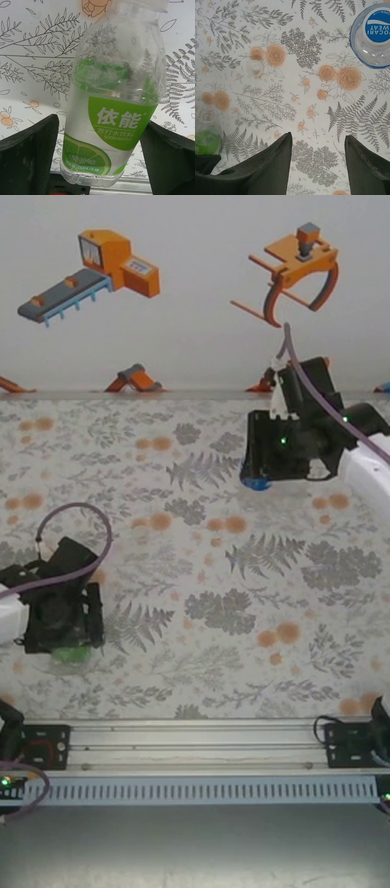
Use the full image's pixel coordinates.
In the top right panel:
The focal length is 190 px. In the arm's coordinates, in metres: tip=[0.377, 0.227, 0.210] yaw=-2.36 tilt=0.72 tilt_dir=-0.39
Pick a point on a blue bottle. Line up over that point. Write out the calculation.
Blue bottle: pixel (381, 28)
Going straight down, the gripper lands at: (355, 101)
Error right in the image ~ 0.042 m
Error up in the image ~ 0.085 m
Image right, in the arm's axes = (cos(yaw), sin(yaw)) = (cos(-2.36), sin(-2.36)) = (-0.710, -0.704)
Image up, in the arm's axes = (-sin(yaw), cos(yaw)) = (0.704, -0.710)
Move = error right * image right + error up * image up = 0.042 * (-0.710, -0.704) + 0.085 * (0.704, -0.710) = (0.030, -0.090) m
Goal = tip + move = (0.377, 0.227) + (0.030, -0.090) = (0.407, 0.137) m
Distance to move = sqrt(0.030**2 + (-0.090)**2) = 0.095 m
Lined up already (within 0.02 m)? 0.095 >= 0.02, so no
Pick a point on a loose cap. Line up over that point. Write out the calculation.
Loose cap: pixel (255, 68)
Going straight down, the gripper lands at: (355, 101)
Error right in the image ~ -0.201 m
Error up in the image ~ 0.057 m
Image right, in the arm's axes = (cos(yaw), sin(yaw)) = (cos(-2.36), sin(-2.36)) = (-0.710, -0.704)
Image up, in the arm's axes = (-sin(yaw), cos(yaw)) = (0.704, -0.710)
Move = error right * image right + error up * image up = -0.201 * (-0.710, -0.704) + 0.057 * (0.704, -0.710) = (0.183, 0.101) m
Goal = tip + move = (0.377, 0.227) + (0.183, 0.101) = (0.560, 0.328) m
Distance to move = sqrt(0.183**2 + 0.101**2) = 0.209 m
Lined up already (within 0.02 m)? 0.209 >= 0.02, so no
